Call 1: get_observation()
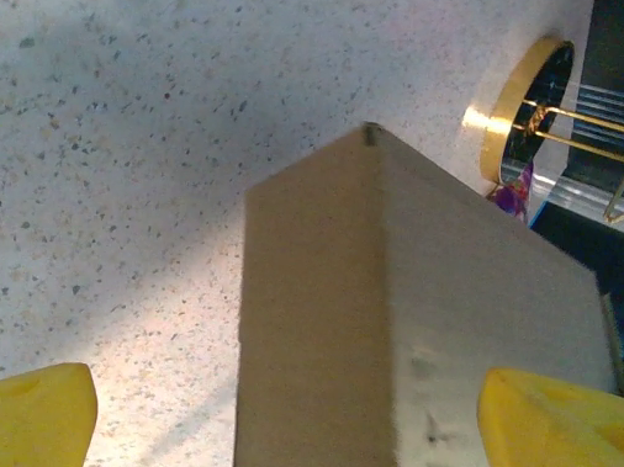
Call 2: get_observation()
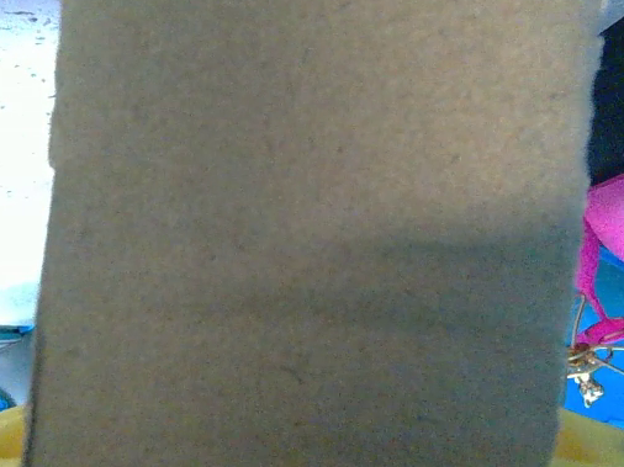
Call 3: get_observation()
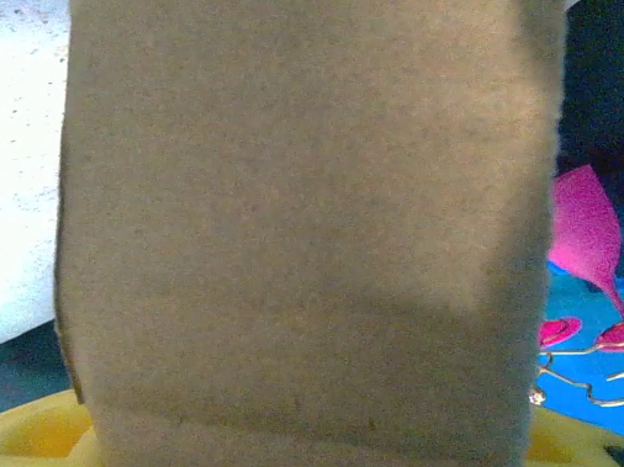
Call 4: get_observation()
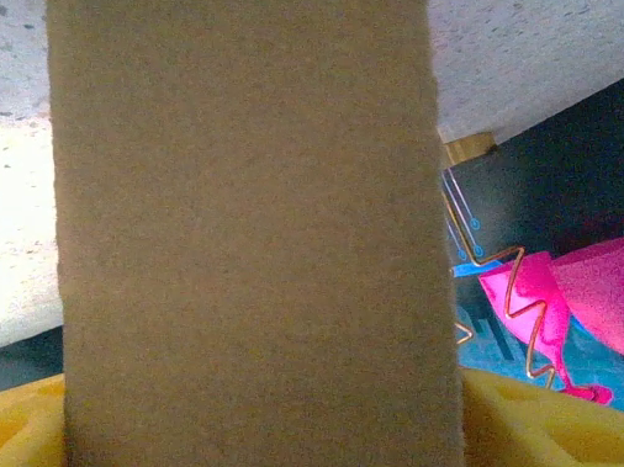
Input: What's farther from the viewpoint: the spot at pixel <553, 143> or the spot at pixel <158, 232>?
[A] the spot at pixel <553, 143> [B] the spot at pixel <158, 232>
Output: A
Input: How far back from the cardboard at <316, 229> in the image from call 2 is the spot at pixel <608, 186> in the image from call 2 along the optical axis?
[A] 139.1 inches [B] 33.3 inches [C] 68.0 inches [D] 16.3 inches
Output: D
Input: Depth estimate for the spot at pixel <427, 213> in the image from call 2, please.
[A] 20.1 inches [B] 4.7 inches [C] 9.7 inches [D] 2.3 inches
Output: D
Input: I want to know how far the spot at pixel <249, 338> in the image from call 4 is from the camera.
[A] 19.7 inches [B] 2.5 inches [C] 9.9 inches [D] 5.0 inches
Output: B
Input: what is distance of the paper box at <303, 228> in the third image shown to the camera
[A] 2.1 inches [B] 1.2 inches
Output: A
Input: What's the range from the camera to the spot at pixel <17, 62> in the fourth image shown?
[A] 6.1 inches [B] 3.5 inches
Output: B
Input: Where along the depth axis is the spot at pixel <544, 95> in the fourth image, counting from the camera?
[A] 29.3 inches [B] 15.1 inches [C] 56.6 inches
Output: B
